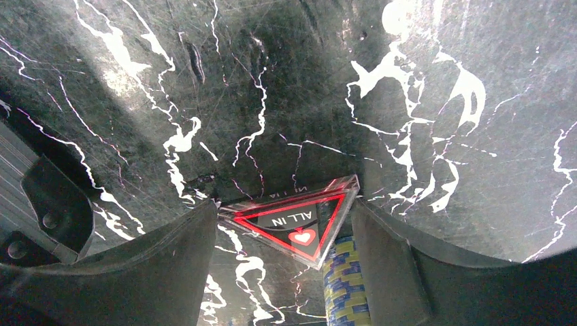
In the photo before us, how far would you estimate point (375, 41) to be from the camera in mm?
98

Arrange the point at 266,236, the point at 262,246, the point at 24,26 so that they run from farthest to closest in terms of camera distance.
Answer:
the point at 262,246 → the point at 266,236 → the point at 24,26

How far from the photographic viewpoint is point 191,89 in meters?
0.110

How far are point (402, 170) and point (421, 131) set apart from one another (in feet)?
0.071

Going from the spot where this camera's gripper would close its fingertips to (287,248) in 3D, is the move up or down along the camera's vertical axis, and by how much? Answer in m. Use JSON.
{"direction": "down", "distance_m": 0.027}

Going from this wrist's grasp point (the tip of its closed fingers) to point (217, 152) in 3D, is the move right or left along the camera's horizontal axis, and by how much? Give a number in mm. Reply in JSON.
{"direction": "left", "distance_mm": 23}

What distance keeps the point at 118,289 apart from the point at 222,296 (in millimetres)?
172

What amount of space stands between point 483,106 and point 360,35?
2.30 inches

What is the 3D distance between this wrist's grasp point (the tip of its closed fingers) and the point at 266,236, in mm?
20

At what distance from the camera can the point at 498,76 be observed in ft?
0.348

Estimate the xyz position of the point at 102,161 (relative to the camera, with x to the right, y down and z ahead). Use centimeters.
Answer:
(-8.4, -0.2, 13.2)

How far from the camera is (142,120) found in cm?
11.8

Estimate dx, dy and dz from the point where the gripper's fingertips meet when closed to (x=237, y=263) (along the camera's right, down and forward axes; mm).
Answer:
(-25, 44, 38)

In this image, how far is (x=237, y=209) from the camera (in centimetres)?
14.9

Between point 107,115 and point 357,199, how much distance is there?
114 millimetres

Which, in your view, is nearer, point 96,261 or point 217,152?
point 96,261

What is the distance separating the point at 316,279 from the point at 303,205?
84 millimetres

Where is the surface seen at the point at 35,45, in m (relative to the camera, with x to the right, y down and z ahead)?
(-0.086, -0.041, 0.099)

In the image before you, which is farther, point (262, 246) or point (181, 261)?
point (262, 246)

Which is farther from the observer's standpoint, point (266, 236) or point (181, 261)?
point (266, 236)

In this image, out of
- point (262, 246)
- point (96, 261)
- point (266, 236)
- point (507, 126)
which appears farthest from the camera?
point (262, 246)

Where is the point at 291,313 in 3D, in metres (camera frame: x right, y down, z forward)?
(0.002, 0.119, 0.237)

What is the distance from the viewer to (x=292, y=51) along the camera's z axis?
3.96 inches

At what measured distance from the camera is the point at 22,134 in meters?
0.122

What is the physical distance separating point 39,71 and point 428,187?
0.168 m

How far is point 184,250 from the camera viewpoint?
0.323 ft

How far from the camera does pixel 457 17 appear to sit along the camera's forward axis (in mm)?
93
